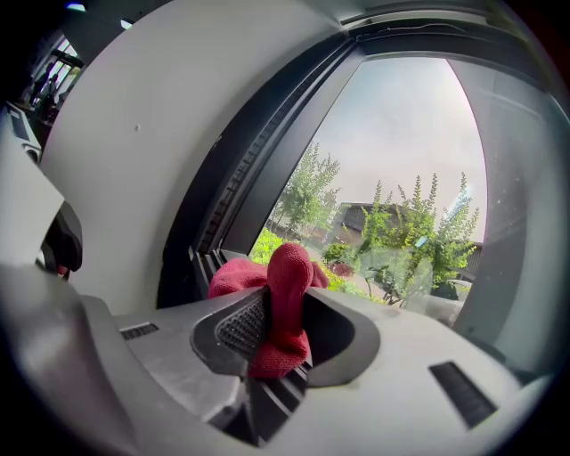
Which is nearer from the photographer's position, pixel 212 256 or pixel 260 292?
pixel 260 292

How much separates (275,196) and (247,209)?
2.17 inches

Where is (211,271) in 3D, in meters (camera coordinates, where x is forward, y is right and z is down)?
(0.143, -0.091, 0.056)

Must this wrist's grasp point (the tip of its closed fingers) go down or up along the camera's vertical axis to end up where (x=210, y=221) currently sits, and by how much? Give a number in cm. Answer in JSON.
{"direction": "up", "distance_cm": 5.7}

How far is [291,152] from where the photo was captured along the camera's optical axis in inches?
8.38

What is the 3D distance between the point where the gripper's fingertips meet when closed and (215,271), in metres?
0.091

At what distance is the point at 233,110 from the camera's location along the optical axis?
162mm

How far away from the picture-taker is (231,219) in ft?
0.606

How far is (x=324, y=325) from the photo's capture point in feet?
0.226

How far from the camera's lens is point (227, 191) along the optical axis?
166mm

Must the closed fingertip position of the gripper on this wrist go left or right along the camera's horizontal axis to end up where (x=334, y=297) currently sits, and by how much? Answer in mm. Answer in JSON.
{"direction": "right", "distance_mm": 36}

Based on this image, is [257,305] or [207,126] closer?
[257,305]

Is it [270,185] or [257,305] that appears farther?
[270,185]

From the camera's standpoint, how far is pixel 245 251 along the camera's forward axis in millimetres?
221

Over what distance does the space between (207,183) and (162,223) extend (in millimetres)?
90

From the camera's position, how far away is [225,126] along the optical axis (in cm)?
16.5

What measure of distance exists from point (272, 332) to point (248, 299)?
45mm

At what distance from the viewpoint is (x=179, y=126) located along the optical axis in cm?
12.6

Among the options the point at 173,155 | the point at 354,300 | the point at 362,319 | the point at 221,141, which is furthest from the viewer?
the point at 221,141

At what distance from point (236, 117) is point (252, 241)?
20.4 centimetres

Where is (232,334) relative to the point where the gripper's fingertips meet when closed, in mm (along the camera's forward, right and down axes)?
(-51, -22, 4)

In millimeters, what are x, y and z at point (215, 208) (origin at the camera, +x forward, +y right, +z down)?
(161, -94, -20)

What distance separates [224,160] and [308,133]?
0.514ft

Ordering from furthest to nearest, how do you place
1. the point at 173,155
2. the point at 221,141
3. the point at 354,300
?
the point at 221,141 > the point at 173,155 > the point at 354,300

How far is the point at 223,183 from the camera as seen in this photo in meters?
0.169

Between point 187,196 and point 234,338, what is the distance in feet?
0.620

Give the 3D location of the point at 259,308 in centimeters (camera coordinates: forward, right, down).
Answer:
(7.9, -1.9, 5.6)
